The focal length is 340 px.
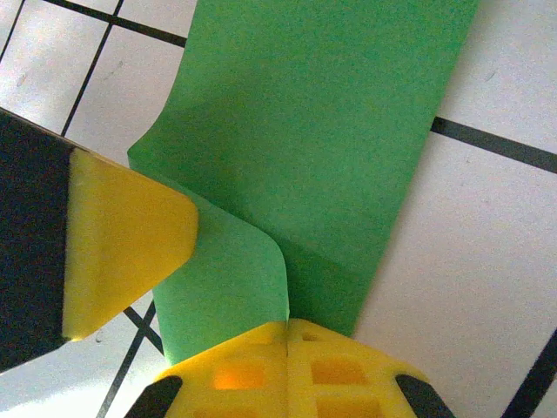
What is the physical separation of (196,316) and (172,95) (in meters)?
0.08

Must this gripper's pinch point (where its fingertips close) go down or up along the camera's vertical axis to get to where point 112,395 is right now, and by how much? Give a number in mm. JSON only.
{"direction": "down", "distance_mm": 33}

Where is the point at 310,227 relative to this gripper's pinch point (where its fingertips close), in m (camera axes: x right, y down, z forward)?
(0.007, -0.030, 0.005)

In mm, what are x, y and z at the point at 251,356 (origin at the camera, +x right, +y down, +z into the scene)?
(-5, 30, 71)

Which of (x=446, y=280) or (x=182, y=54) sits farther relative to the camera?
(x=182, y=54)

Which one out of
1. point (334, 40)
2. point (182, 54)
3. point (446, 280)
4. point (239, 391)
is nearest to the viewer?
point (239, 391)

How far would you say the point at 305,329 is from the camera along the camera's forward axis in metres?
0.08

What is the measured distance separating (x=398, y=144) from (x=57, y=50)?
0.19m

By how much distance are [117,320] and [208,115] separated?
8.4 cm

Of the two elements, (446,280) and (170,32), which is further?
(170,32)

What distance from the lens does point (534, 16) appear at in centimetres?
7.9

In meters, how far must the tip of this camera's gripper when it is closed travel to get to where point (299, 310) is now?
0.009

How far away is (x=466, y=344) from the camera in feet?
0.25

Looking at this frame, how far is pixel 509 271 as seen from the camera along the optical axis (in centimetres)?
7.5

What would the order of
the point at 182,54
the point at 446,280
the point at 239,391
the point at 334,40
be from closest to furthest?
the point at 239,391
the point at 446,280
the point at 334,40
the point at 182,54

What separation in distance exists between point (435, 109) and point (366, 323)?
57 mm

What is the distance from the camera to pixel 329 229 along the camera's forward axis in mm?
95

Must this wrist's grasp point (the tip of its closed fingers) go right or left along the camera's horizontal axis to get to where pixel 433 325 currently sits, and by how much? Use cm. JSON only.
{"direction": "right", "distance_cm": 3.4}

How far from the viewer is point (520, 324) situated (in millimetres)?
72

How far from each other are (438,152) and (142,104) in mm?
116

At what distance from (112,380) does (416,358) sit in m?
0.11

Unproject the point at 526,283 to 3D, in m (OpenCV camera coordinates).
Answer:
(0.053, 0.015, 0.073)

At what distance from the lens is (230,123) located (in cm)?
11.7

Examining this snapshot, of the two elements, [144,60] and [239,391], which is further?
[144,60]

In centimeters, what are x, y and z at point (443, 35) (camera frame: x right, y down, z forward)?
(4.3, -4.6, 8.8)

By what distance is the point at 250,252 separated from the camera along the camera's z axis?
10.3cm

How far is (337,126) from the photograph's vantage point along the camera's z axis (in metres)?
0.10
